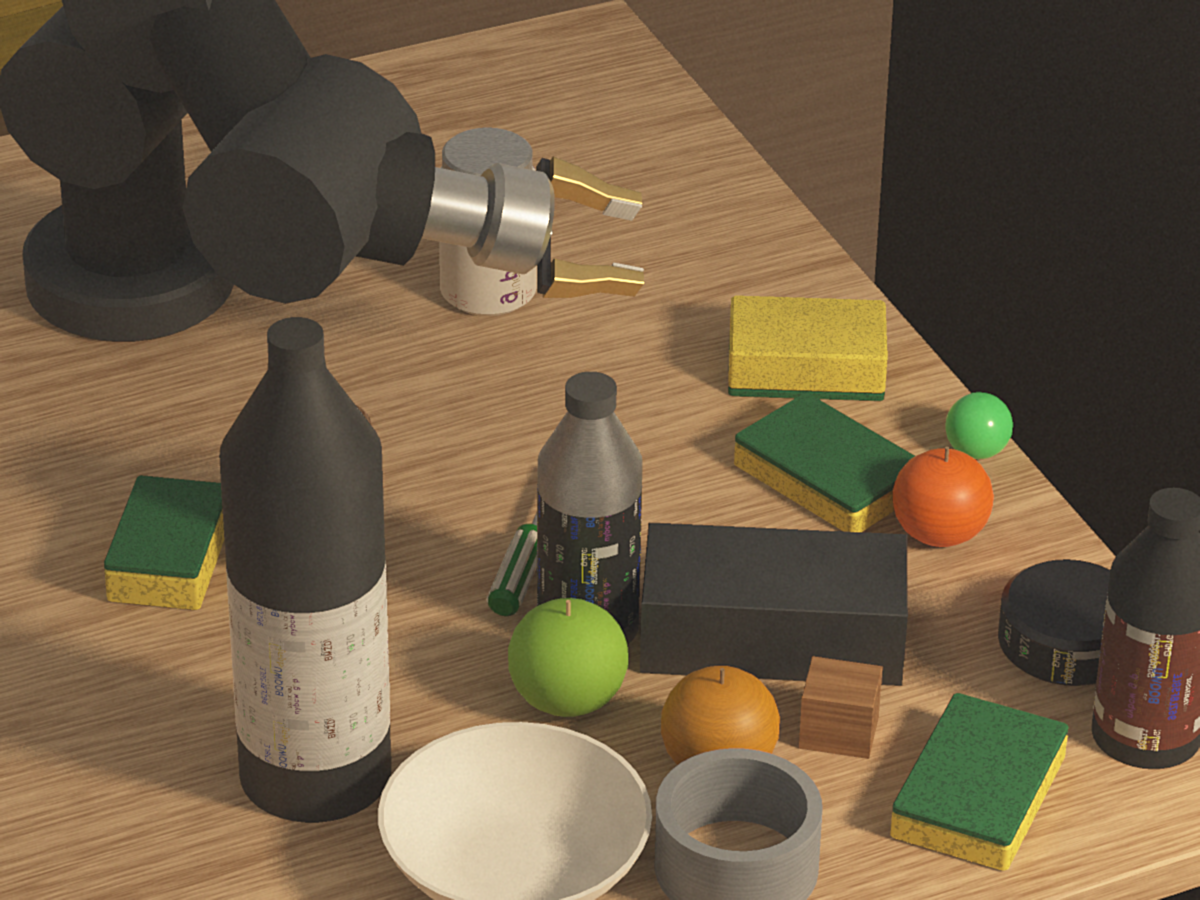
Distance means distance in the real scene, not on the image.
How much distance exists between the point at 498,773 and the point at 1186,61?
0.789 m

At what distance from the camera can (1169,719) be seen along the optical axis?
2.172 meters

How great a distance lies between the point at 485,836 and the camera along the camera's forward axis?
213.8 cm

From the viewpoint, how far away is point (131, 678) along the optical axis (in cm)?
224.9

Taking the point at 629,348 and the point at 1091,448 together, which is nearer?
the point at 629,348

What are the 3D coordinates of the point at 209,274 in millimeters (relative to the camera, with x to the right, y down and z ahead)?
(-261, -117, 2525)

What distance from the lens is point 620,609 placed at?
2.255 m

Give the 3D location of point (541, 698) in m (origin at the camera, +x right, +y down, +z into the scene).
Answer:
(-0.034, 0.144, 2.196)

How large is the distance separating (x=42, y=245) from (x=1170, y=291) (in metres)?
0.802

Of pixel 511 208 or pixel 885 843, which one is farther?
pixel 511 208

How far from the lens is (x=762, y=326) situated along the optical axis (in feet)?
8.137

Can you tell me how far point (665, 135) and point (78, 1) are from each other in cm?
52.2

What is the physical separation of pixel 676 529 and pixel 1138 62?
609mm

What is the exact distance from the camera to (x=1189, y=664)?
2.150 m

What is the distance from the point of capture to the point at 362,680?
2.103 m

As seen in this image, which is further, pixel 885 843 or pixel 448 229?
pixel 448 229

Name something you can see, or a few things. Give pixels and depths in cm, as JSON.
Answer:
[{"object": "box", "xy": [772, 600], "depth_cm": 222.6}, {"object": "sponge", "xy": [166, 543], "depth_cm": 230.1}]

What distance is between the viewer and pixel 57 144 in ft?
8.026
